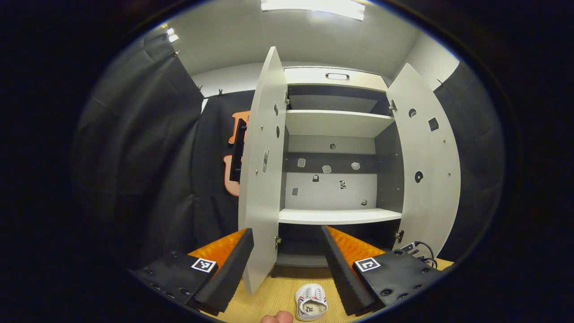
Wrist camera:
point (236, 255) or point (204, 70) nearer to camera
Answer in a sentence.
Checking point (236, 255) against point (204, 70), the one with less depth is point (236, 255).

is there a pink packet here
Nope

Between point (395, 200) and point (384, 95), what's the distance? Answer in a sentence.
The 3D distance between point (395, 200) and point (384, 95) comes to 55 centimeters.

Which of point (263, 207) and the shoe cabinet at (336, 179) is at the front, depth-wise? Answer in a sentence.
Between point (263, 207) and the shoe cabinet at (336, 179), the one that comes first in depth is point (263, 207).

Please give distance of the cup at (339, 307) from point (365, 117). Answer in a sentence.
I can't find the cup in this picture.

